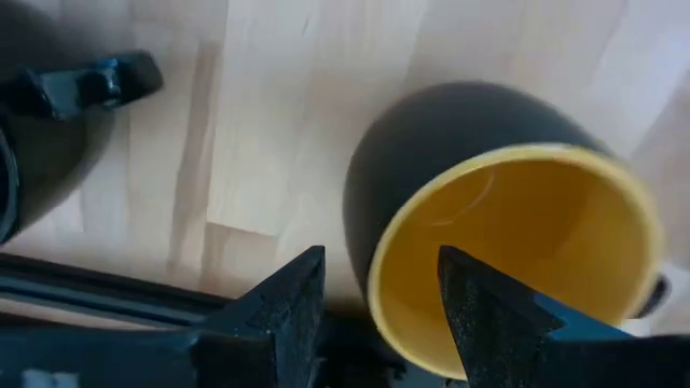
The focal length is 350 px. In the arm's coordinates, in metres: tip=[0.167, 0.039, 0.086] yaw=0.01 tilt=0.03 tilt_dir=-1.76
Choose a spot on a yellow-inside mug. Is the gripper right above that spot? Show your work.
Yellow-inside mug: pixel (507, 216)
Spot straight below the gripper: (380, 258)
Offset right in the image ≈ 0.074 m
Offset up in the image ≈ -0.020 m (measured in the arm's xy plane; from this camera angle, the point appears above the landing spot)
Image right, in the arm's axes = (cos(yaw), sin(yaw)) = (cos(0.01), sin(0.01)) = (1.000, 0.010)
Image up, in the arm's axes = (-sin(yaw), cos(yaw)) = (-0.010, 1.000)
Move = offset right * image right + offset up * image up = 0.074 * (1.000, 0.010) + (-0.020) * (-0.010, 1.000) = (0.074, -0.019) m
New position = tip + move = (0.167, 0.039) + (0.074, -0.019) = (0.241, 0.020) m
Length of the move = sqrt(0.074^2 + (-0.019)^2) = 0.076 m
Lined up (within 0.02 m)? 0.076 >= 0.02, so no
